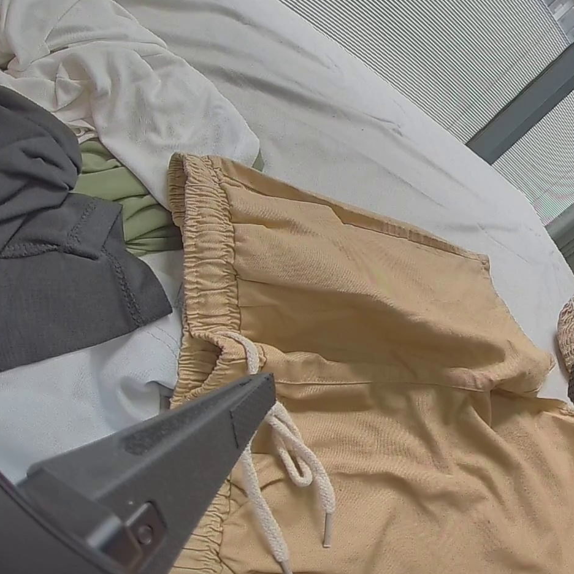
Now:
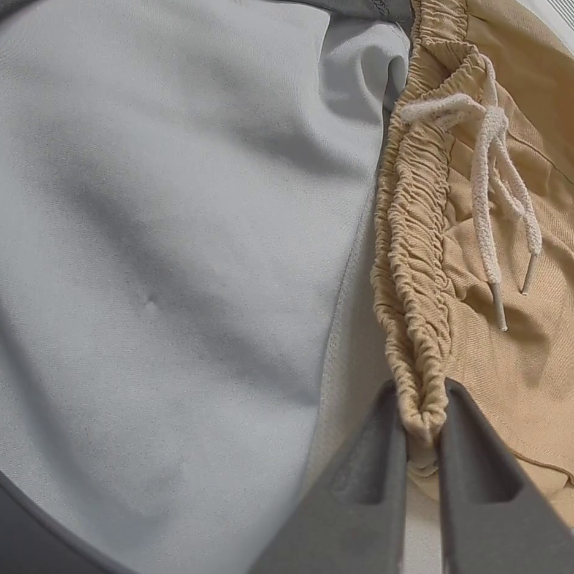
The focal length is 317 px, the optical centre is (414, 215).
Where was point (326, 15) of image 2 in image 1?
[82, 354]
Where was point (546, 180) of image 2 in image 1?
[367, 397]
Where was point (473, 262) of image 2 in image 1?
[254, 544]
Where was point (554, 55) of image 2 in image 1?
[338, 294]
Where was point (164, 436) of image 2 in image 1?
out of view
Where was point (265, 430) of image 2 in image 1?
out of view
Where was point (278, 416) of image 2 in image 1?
out of view
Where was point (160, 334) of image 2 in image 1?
out of view
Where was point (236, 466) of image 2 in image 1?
out of view
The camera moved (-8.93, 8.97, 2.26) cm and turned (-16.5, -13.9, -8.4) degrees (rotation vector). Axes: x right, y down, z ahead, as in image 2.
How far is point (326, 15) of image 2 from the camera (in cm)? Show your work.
Same point in image 1: (82, 354)
Lens distortion: too large to triangulate
Depth: about 11.2 cm
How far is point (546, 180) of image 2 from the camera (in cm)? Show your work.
Same point in image 1: (367, 397)
Lens distortion: too large to triangulate
Depth: about 21.9 cm
